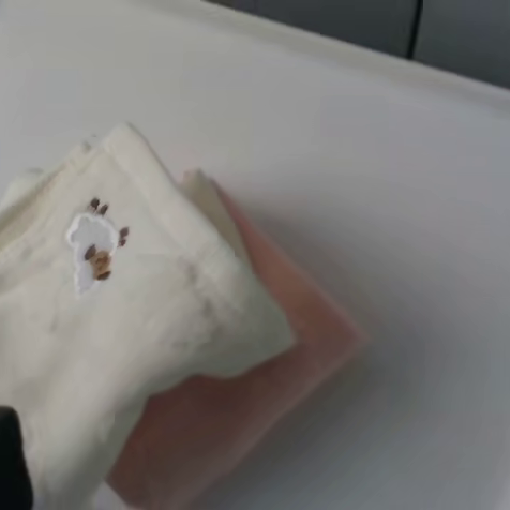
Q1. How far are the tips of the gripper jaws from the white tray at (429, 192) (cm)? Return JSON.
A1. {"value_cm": 21.0}

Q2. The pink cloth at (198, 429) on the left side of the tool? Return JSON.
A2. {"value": true}

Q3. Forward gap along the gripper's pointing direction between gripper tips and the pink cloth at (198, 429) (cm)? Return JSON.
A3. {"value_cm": 13.4}

